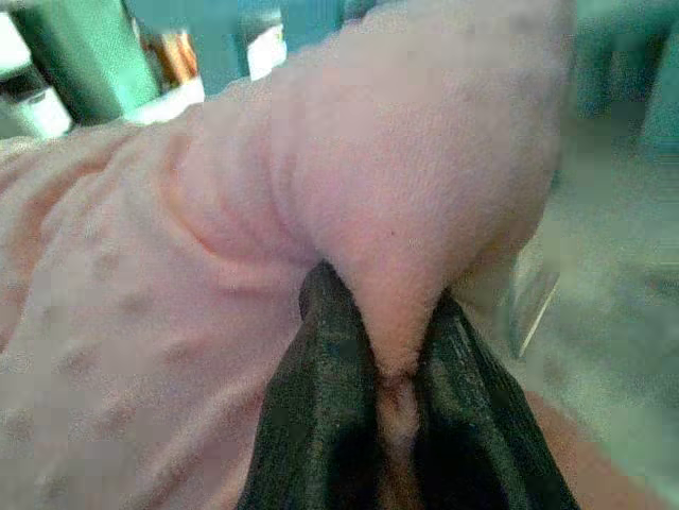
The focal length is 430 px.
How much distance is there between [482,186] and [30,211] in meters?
0.16

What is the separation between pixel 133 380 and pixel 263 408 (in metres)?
0.06

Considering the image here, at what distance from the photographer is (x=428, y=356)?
0.219 ft

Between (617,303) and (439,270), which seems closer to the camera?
(439,270)

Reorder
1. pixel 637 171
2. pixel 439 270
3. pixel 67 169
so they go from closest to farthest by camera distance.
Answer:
1. pixel 439 270
2. pixel 67 169
3. pixel 637 171

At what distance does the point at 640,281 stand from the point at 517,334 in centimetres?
20.0

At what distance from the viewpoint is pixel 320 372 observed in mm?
62

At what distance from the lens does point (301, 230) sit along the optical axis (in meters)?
0.09

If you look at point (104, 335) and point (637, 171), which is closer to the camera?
point (104, 335)

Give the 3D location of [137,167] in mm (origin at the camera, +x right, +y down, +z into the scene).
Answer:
(-66, -28, 142)

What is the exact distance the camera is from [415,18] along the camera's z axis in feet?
0.41

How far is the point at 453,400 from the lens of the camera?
62 millimetres

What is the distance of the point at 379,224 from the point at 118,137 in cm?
14.8

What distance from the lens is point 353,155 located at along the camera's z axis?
3.21 inches

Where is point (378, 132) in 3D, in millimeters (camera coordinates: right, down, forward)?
(7, -23, 83)

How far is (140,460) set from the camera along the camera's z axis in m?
0.10

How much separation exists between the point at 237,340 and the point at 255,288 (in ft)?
0.04

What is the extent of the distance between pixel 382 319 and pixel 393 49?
0.07m

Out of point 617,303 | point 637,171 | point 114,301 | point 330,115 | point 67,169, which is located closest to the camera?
point 330,115

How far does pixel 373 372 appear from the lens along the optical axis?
0.219 ft

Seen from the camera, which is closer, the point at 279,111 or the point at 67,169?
the point at 279,111

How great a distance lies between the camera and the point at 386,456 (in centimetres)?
6.7

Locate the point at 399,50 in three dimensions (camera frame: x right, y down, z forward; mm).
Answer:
(15, -51, 109)
